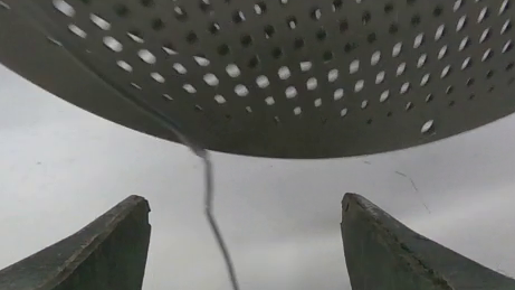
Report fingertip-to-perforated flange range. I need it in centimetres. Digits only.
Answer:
7.7
